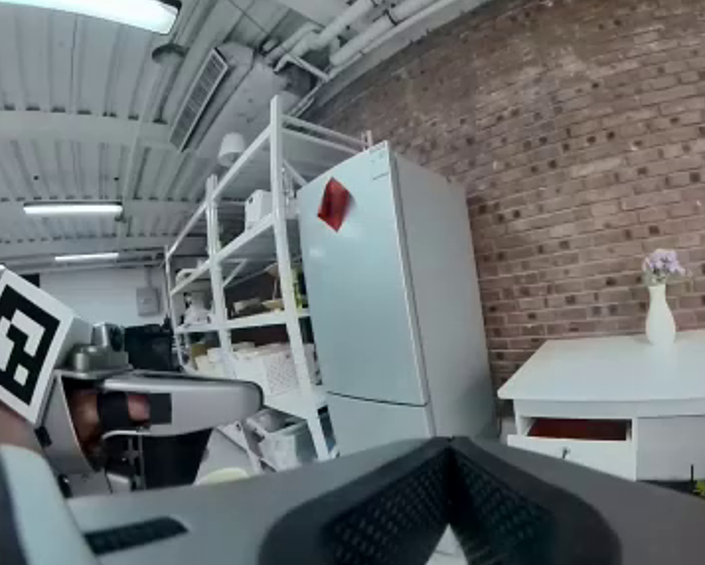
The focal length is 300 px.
Is the spot at pixel 666,62 nearer to the camera than the spot at pixel 340,42, or the other way round? spot at pixel 666,62
Is the spot at pixel 674,297 nearer to the camera than the spot at pixel 484,415, or the other way round? spot at pixel 674,297
Is the spot at pixel 467,431 nearer to the camera than the spot at pixel 267,334, or the other way round? spot at pixel 467,431
